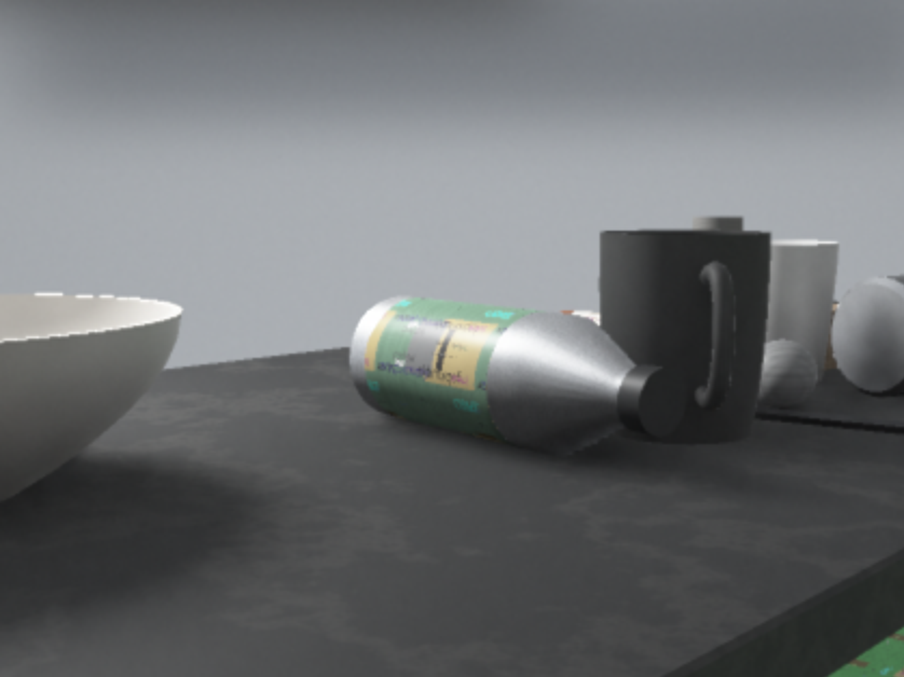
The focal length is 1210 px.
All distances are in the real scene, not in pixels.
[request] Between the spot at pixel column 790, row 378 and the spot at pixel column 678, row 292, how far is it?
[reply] Approximately 13 centimetres.
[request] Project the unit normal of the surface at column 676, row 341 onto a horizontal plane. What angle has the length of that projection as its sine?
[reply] Approximately 87 deg.
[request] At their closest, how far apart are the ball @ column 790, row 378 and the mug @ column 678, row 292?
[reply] Approximately 4 centimetres.
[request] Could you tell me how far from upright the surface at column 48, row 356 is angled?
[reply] Approximately 11 deg.
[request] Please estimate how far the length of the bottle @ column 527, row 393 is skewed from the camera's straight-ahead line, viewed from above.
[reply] Approximately 37 deg.
